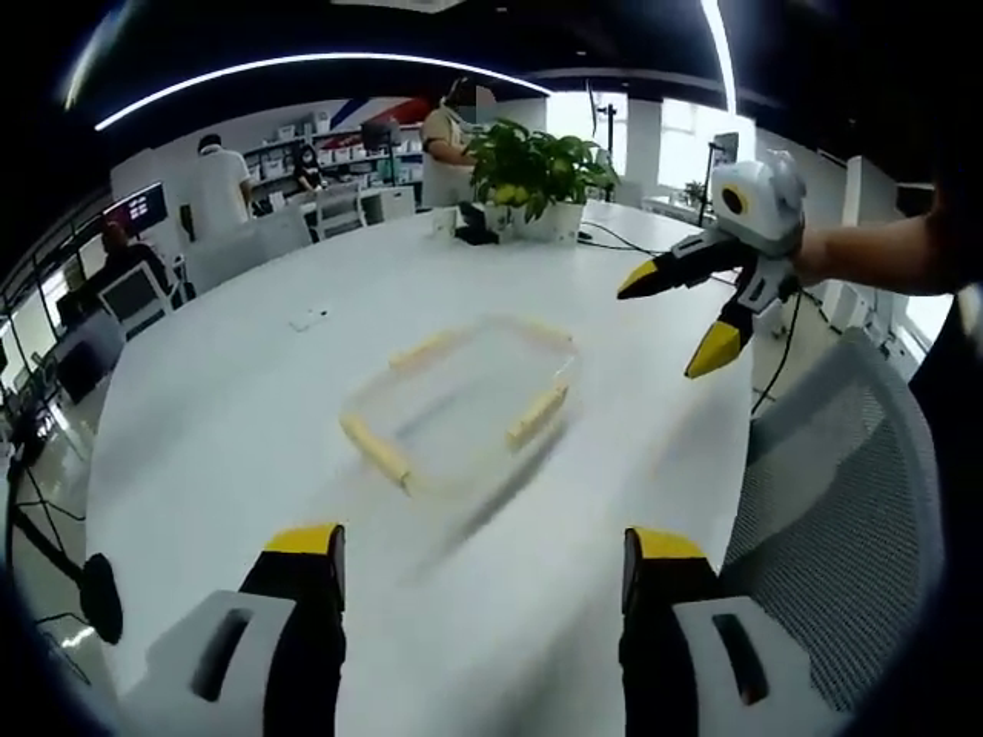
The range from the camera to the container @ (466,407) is thirty centimetres.
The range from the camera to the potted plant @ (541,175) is sixty-five centimetres.
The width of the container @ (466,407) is thirteen centimetres.
